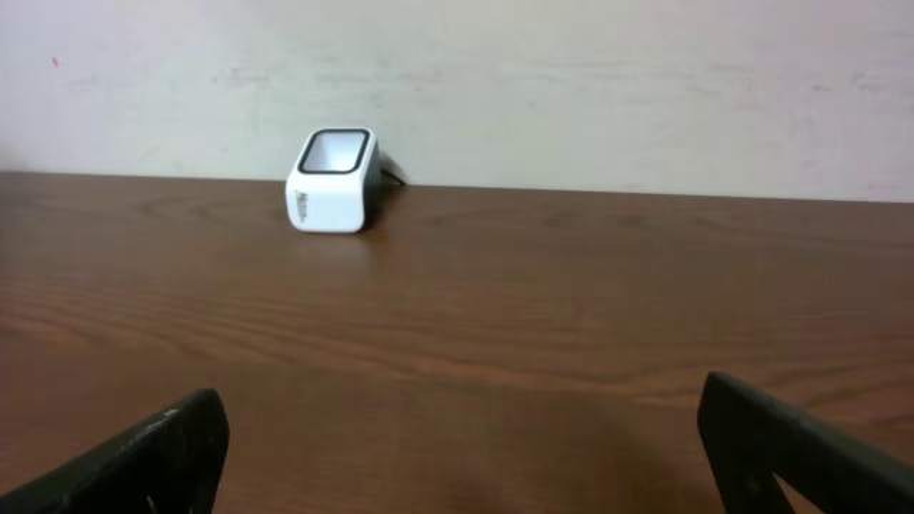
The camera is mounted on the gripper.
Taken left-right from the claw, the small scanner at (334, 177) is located 127 millimetres left.
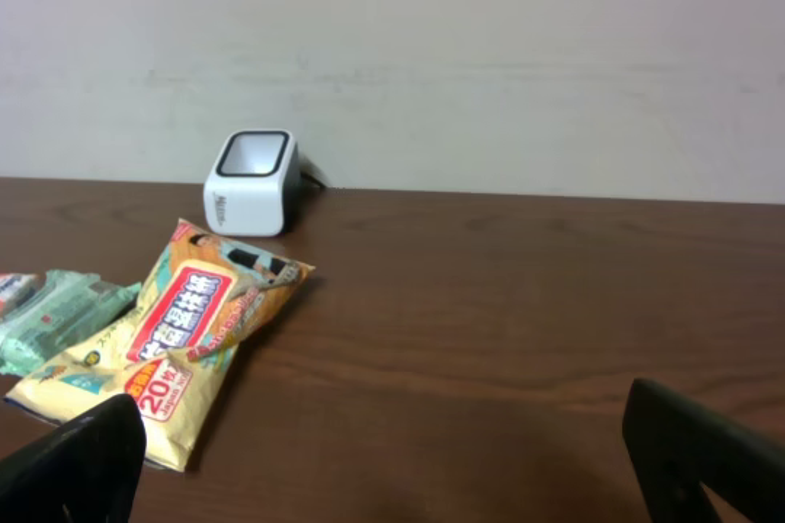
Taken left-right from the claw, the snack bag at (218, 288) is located 114 millimetres left.
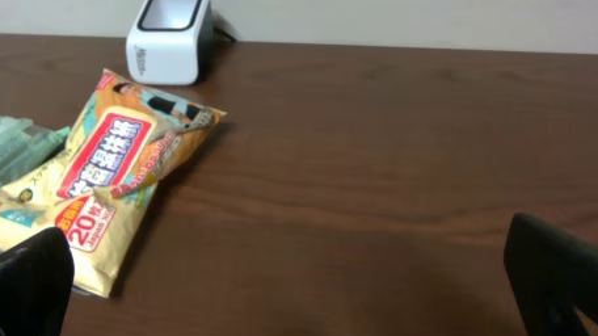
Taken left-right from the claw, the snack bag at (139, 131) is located 114 millimetres left.
